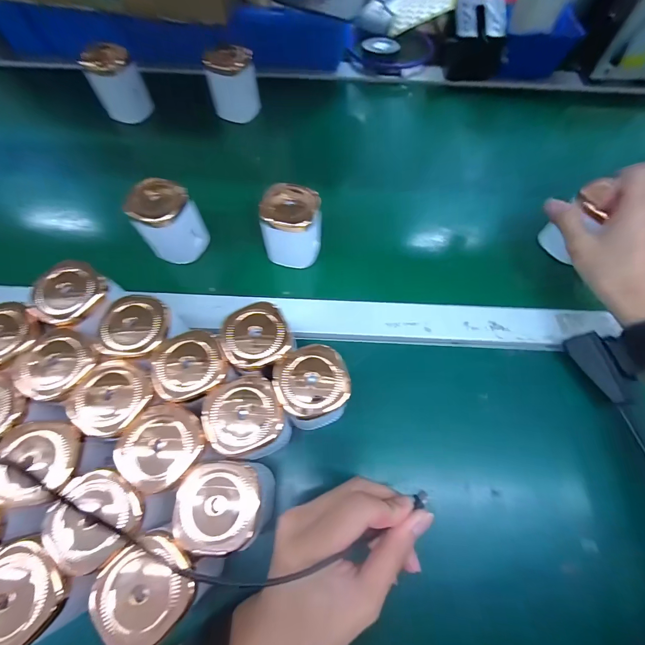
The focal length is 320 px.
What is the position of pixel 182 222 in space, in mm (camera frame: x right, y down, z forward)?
(-145, -104, 335)

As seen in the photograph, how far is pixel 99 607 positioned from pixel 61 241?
910 millimetres

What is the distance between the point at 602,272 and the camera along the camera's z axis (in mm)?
294

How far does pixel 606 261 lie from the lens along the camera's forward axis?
29.0 centimetres

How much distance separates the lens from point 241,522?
0.206 meters

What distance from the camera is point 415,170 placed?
0.716m

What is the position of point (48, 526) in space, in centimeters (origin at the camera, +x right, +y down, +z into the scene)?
(-17.1, 12.7, 20.0)

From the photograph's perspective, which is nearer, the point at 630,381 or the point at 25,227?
the point at 630,381

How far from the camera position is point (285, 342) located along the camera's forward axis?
10.20 inches

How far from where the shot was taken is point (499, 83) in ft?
1.759

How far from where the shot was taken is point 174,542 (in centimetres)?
20.1

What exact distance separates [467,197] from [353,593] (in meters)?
0.763

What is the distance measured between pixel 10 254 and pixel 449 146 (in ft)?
3.203

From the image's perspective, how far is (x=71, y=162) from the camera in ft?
2.644

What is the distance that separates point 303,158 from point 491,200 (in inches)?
16.55

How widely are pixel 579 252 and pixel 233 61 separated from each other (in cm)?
47.1

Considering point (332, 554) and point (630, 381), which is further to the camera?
point (630, 381)

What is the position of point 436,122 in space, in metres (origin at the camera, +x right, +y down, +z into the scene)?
(0.230, -0.400, 0.645)

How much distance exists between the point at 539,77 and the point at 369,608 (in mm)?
710

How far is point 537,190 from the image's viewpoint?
659 millimetres

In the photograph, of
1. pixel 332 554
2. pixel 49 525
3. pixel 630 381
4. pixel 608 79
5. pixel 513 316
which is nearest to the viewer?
pixel 332 554

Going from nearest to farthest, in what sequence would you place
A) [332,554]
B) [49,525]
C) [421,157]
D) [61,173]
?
[332,554]
[49,525]
[421,157]
[61,173]

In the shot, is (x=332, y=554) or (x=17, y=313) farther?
(x=17, y=313)
